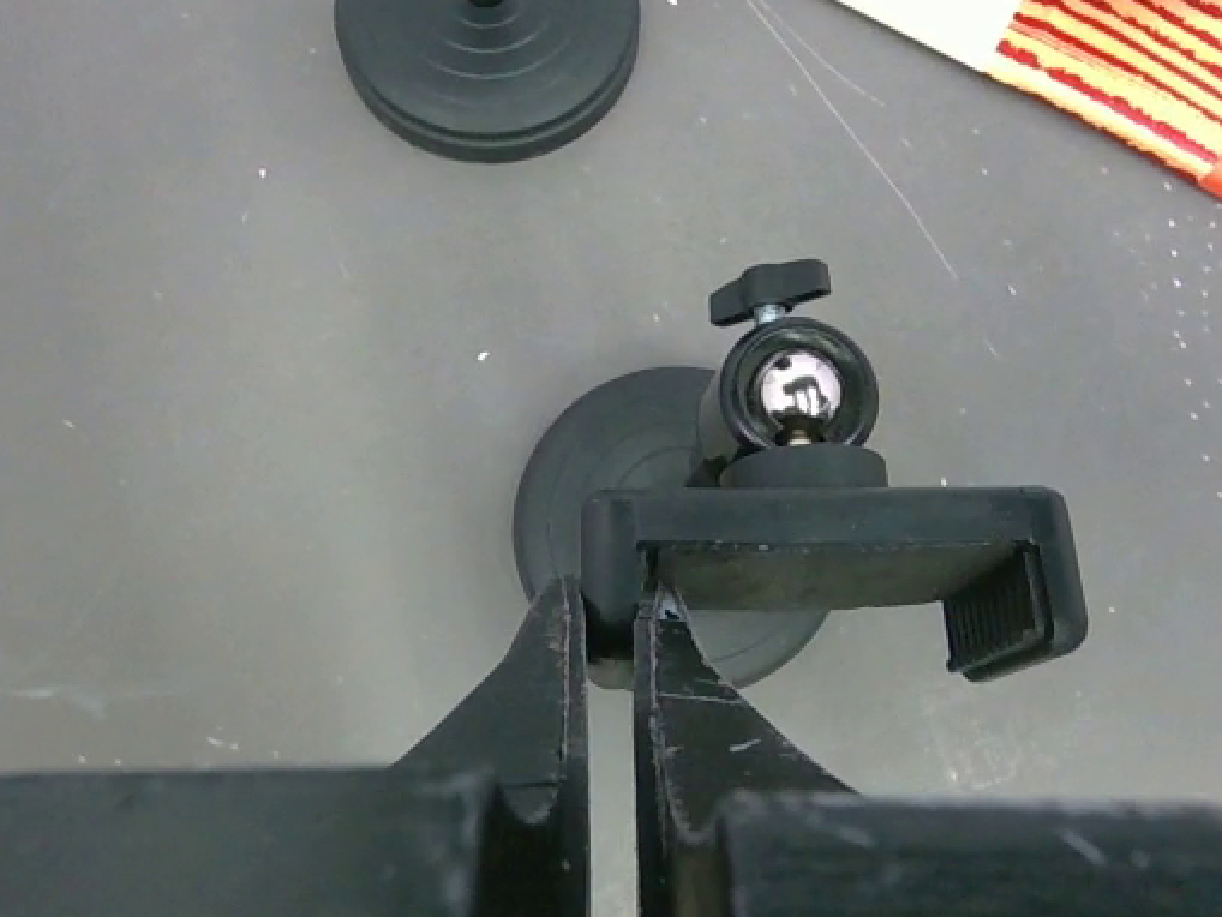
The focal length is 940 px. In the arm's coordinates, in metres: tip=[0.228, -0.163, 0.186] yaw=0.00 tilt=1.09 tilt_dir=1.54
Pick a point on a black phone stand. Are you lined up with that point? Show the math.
Black phone stand: at (495, 63)
Going straight down, the gripper lands at: (591, 652)
Gap right in the picture: about -0.036 m
Gap up in the picture: about 0.206 m
Picture right, in the arm's axes = (cos(yaw), sin(yaw)) = (cos(0.00), sin(0.00)) = (1.000, 0.000)
Picture up, in the arm's axes = (-sin(yaw), cos(yaw)) = (0.000, 1.000)
Move = gap right * picture right + gap up * picture up = -0.036 * (1.000, 0.000) + 0.206 * (0.000, 1.000) = (-0.036, 0.206) m
Goal = tip + move = (0.228, -0.163) + (-0.036, 0.206) = (0.192, 0.043) m
Distance to move = sqrt((-0.036)^2 + 0.206^2) = 0.209 m
Lined up (within 0.02 m)? 0.209 >= 0.02, so no
